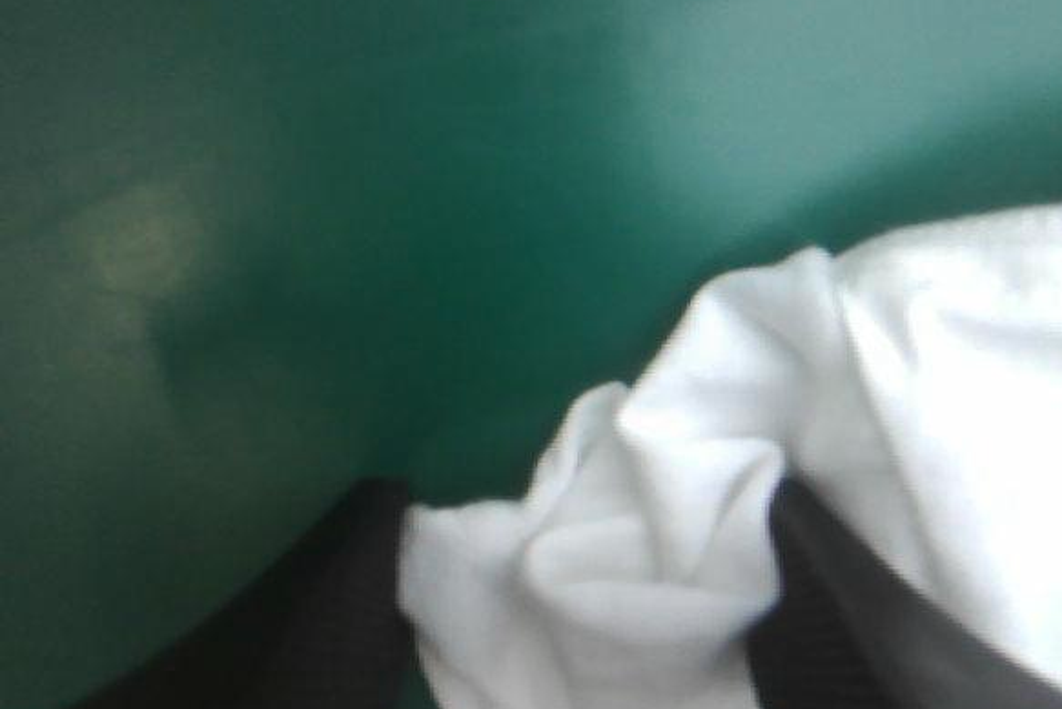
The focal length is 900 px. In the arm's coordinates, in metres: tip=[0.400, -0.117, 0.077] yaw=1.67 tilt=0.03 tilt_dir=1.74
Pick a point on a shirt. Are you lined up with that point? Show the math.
Shirt: pixel (629, 549)
Going straight down, the gripper lands at: (587, 541)
Gap right in the picture ≈ 0.005 m
Gap up in the picture ≈ 0.001 m
Picture right, in the arm's axes = (cos(yaw), sin(yaw)) = (cos(1.67), sin(1.67)) = (-0.099, 0.995)
Picture up, in the arm's axes = (-sin(yaw), cos(yaw)) = (-0.995, -0.099)
Move = gap right × picture right + gap up × picture up = 0.005 × (-0.099, 0.995) + 0.001 × (-0.995, -0.099) = (-0.001, 0.005) m
New position = tip + move = (0.400, -0.117) + (-0.001, 0.005) = (0.399, -0.112) m
Distance to move = √((-0.001)² + 0.005²) = 0.005 m
Lined up (within 0.02 m)? 0.005 < 0.02, so yes
